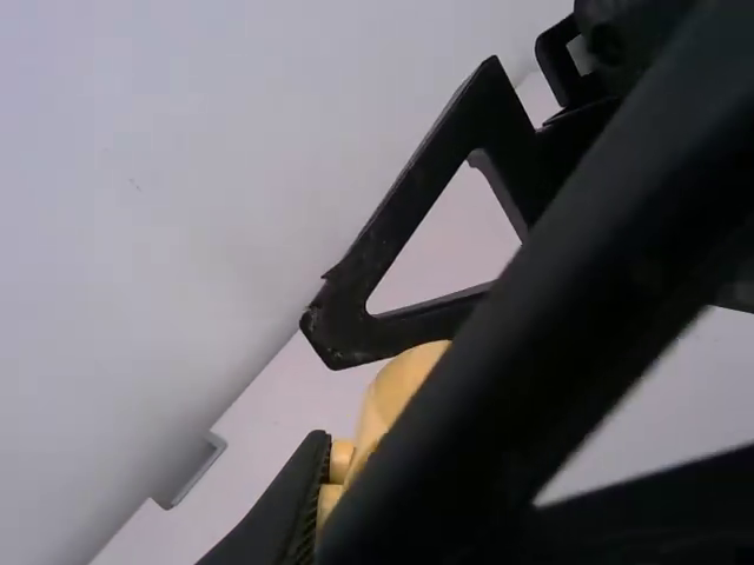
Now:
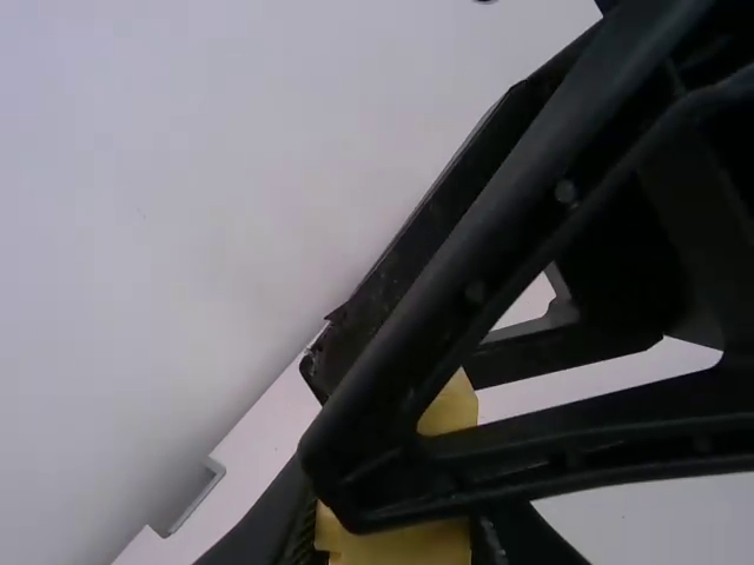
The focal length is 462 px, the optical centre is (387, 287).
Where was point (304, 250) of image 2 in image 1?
[302, 224]
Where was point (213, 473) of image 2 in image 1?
[215, 447]
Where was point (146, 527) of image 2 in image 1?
[148, 501]
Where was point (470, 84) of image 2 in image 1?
[471, 53]
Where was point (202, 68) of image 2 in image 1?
[193, 35]
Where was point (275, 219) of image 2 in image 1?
[271, 193]
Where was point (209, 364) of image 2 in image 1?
[207, 339]
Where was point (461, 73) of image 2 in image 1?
[462, 42]
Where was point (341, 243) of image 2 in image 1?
[339, 217]
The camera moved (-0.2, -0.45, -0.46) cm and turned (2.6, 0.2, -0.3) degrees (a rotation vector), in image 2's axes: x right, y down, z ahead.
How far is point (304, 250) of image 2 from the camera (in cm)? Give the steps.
Match in image 1: (302, 224)
Lens distortion: small
With the camera's turn undone = (302, 224) rotated by (-2.6, -0.2, 0.3) degrees = (301, 245)
Shift in y = 245 − 250 = -5 px, too small to triangulate
Depth ≈ 49.0 cm
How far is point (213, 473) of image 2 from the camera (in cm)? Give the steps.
Match in image 1: (215, 447)
Lens distortion: small
With the camera's turn undone = (215, 447) rotated by (-2.6, -0.2, 0.3) degrees = (209, 470)
Shift in x = 209 − 213 = -4 px, too small to triangulate
Depth ≈ 39.5 cm
